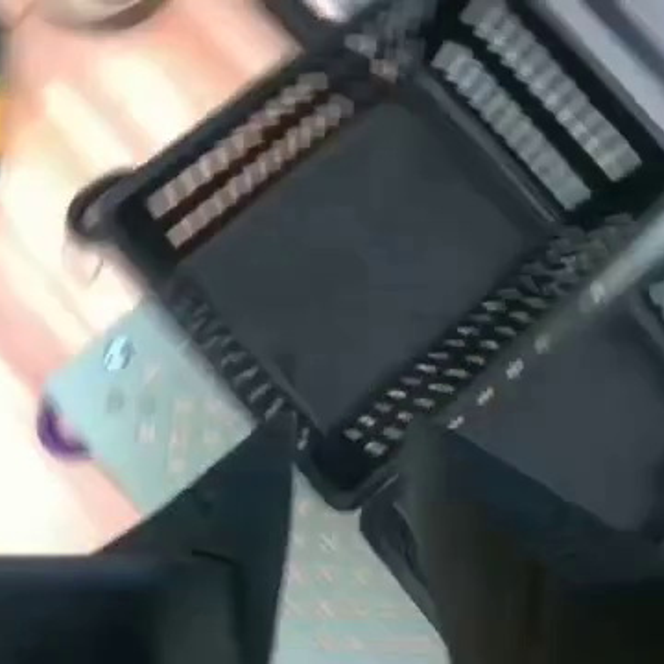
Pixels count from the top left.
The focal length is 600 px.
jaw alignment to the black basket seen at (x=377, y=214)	Right: 0.7 inches / up: 0.7 inches
